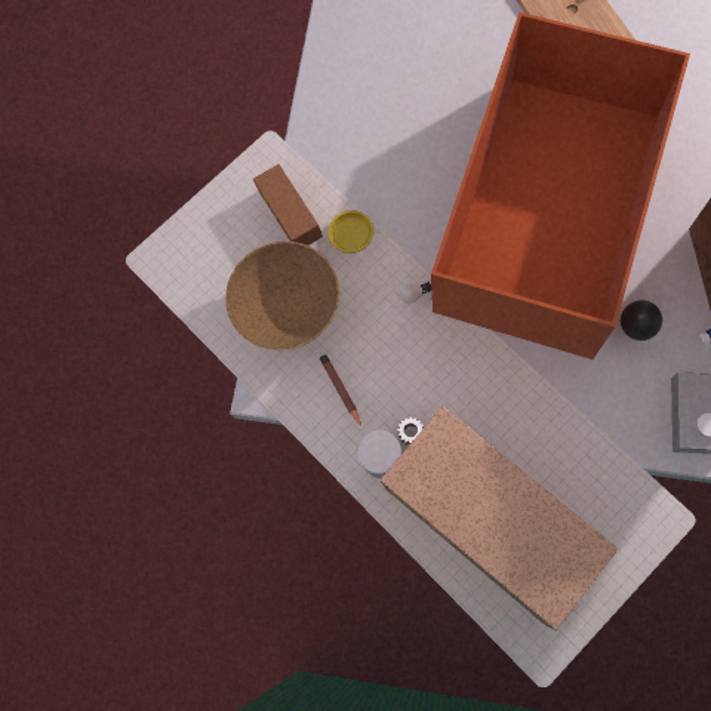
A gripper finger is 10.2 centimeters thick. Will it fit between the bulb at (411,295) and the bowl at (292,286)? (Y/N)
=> N
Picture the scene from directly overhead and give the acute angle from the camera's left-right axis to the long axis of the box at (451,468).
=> 41 deg
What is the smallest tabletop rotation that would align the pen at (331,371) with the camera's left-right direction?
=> 62 deg
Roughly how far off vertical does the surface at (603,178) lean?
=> 90 deg
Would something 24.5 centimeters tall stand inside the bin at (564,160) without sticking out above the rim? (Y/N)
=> N
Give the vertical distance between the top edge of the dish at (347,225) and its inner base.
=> 0.7 centimeters
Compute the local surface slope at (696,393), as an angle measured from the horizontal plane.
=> 0 deg
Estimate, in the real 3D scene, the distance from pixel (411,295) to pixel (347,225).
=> 11.7 centimeters
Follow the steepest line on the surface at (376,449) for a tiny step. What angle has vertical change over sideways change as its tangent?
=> 0 deg
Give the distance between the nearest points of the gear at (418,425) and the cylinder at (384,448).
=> 0.5 centimeters
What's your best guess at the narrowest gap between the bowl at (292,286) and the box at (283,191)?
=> 0.9 centimeters
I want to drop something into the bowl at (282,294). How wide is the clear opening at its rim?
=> 11.6 centimeters
